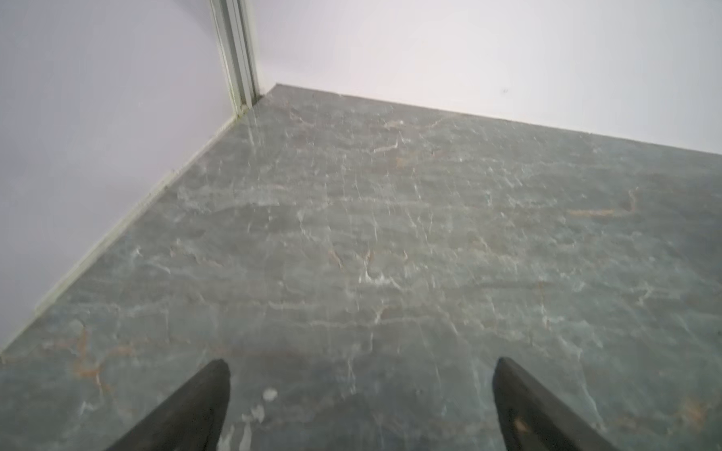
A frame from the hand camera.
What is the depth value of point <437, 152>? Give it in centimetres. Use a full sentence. Along the camera's viewing axis, point <437, 152> is 34.6 cm out.
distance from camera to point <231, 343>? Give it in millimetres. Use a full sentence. The distance between the lens and point <231, 343> is 173 mm.
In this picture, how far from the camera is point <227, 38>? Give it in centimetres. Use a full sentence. Measured from the camera, point <227, 38> is 40.3 cm away.
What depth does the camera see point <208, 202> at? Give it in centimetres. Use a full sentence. Point <208, 202> sits 25.2 cm from the camera.
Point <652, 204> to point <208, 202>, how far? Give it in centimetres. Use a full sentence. The straight-line distance between point <652, 204> and point <208, 202> is 47.4 cm.
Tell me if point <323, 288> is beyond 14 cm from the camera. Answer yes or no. Yes.
